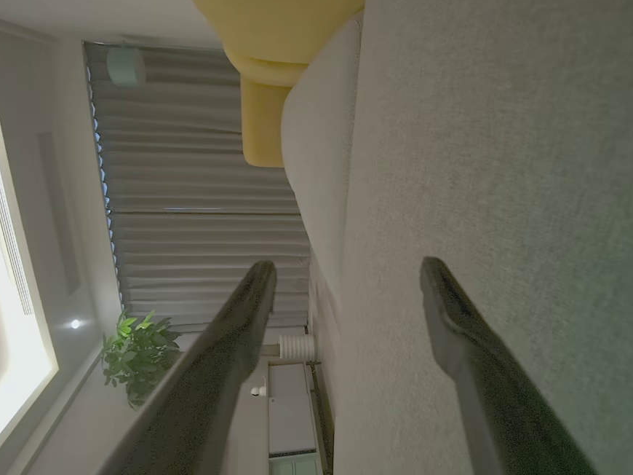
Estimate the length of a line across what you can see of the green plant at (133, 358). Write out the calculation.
Real span ≈ 76.2 cm
Endpoints: (115, 386), (159, 320)
Apparent span = √((159 − 115)² + (386 − 320)²) = 79 px
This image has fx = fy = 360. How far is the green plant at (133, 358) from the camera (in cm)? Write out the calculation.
Distance = focal length × real span ÷ apparent span = 360 × 76.2 ÷ 79 = 347.2 cm
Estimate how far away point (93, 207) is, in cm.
355.6
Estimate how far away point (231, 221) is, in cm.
386.5
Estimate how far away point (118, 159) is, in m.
3.47
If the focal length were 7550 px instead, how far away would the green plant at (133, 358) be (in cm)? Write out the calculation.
Distance = focal length × real span ÷ apparent span = 7550 × 76.2 ÷ 79 = 7282.4 cm
